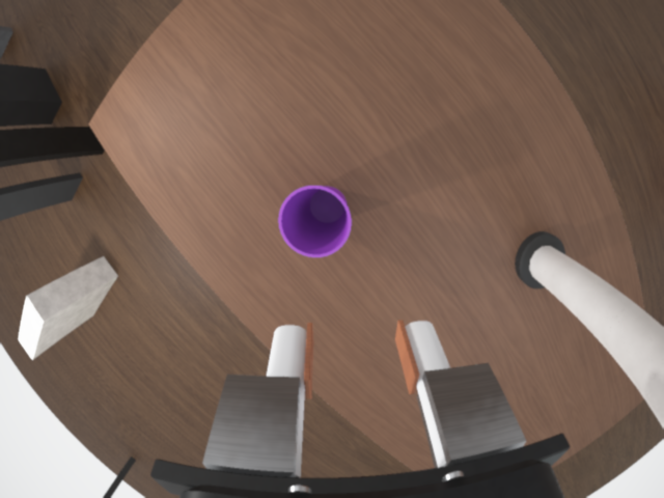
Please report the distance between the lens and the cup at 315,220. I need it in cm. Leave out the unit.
42.3
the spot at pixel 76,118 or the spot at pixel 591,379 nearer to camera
spot at pixel 591,379
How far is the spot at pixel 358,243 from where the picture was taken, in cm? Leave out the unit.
43.7
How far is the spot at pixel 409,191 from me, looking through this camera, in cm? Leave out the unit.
40.7
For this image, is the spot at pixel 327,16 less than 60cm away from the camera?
Yes.
